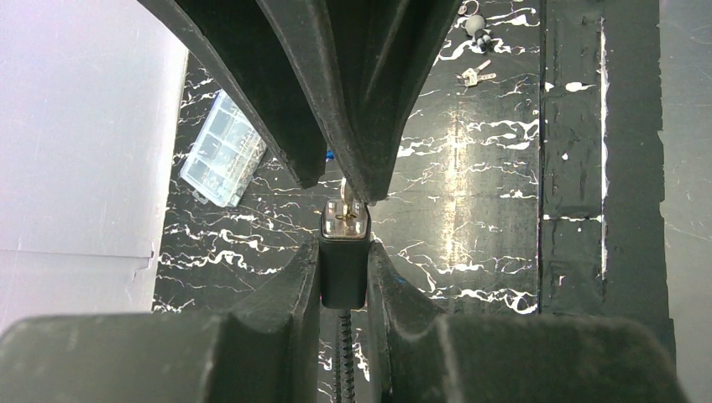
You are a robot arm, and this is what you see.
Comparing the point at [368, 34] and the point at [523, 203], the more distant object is the point at [523, 203].
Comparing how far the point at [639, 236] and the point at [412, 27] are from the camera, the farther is the point at [639, 236].
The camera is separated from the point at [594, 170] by forty-three centimetres.
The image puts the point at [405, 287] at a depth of ten centimetres.
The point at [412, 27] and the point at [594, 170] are forty-two centimetres apart.
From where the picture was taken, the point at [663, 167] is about forty centimetres away.
